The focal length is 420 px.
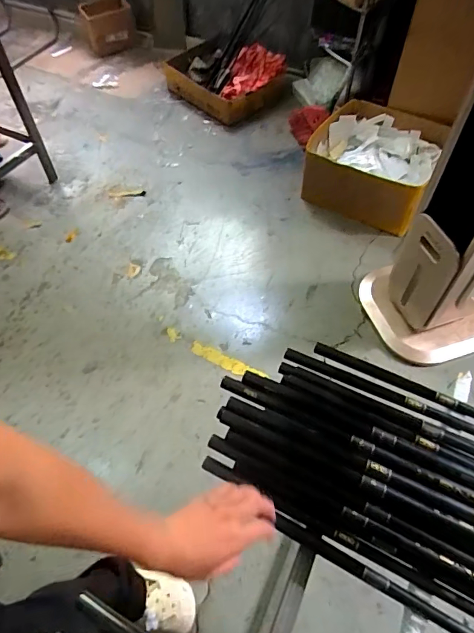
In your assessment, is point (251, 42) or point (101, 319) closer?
point (101, 319)

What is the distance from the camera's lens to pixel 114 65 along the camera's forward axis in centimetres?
216.5

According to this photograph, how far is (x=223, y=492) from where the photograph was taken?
50.2cm

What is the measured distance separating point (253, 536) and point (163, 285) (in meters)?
1.038

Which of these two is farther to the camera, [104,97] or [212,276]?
[104,97]

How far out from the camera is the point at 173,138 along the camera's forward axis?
71.38 inches

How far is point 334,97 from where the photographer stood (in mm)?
1686

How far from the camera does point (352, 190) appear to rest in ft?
4.931

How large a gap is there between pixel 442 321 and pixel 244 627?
0.933 meters

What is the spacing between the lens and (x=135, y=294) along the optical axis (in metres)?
1.402

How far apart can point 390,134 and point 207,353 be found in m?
1.085

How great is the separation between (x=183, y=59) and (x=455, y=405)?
1.965 meters

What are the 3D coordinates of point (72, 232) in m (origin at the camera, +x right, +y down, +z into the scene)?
(-0.609, -0.312, 1.552)

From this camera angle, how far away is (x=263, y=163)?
1.729 m

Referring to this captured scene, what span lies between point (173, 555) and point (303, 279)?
1086 mm

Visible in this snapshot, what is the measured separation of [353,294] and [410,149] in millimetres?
644

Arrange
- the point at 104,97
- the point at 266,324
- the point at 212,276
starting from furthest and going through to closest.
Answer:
the point at 104,97 → the point at 212,276 → the point at 266,324

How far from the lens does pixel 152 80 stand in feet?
6.634

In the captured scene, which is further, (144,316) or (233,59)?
(233,59)

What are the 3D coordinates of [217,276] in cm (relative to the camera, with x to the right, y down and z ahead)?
(-6.8, -13.8, 144.2)

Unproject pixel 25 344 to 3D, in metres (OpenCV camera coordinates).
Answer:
(-0.650, 0.086, 1.292)

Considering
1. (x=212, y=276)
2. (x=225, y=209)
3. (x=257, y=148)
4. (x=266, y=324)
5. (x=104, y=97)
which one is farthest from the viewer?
(x=104, y=97)

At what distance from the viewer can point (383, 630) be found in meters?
0.878
